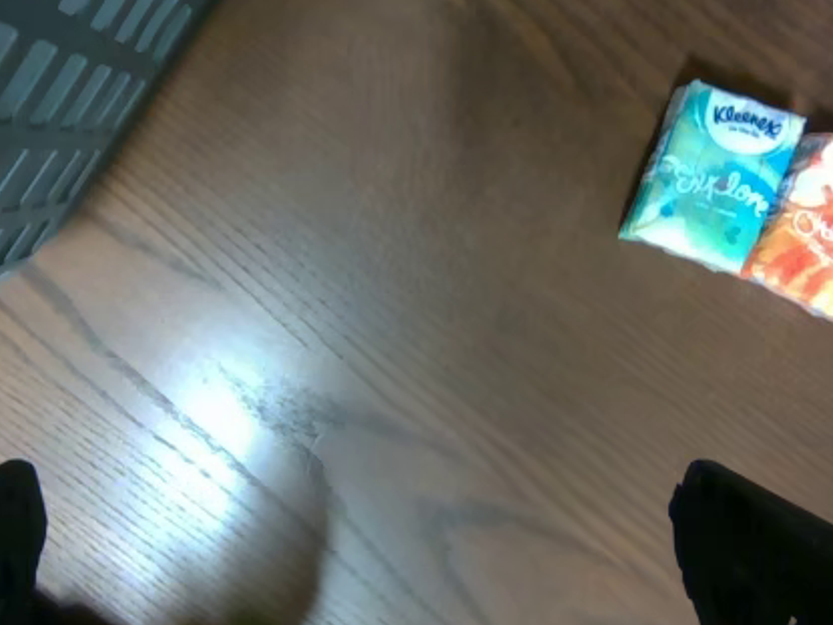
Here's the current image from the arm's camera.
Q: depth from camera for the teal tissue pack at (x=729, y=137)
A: 282 mm.
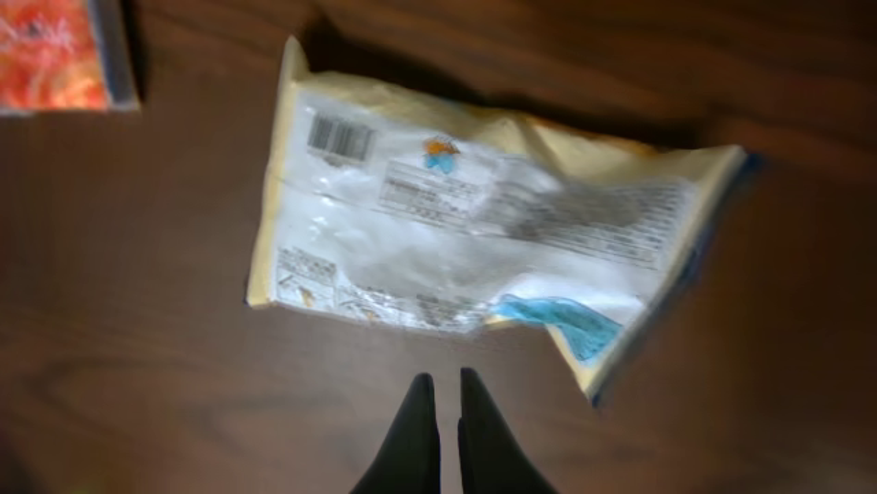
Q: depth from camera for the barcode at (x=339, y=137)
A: 195 mm.
